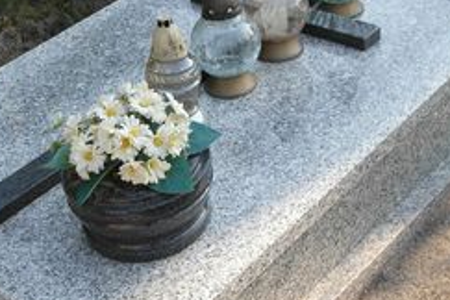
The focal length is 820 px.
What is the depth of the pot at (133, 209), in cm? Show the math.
Edges: (67, 205), (210, 206)
Real span: about 23.6 cm
Span in pixels = sqrt((210 - 67)^2 + (206 - 205)^2) = 143 px
Depth = focal length * real span / span in pixels = 820 * 23.6 / 143 = 135.3 cm
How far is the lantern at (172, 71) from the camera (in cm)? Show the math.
Edges: (160, 17), (195, 113)
Real span: about 22.0 cm
Span in pixels = sqrt((195 - 160)^2 + (113 - 17)^2) = 102 px
Depth = focal length * real span / span in pixels = 820 * 22.0 / 102 = 176.9 cm
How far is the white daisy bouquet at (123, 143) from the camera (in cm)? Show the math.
Edges: (52, 142), (215, 141)
Real span: about 28.1 cm
Span in pixels = sqrt((215 - 52)^2 + (142 - 141)^2) = 163 px
Depth = focal length * real span / span in pixels = 820 * 28.1 / 163 = 141.4 cm
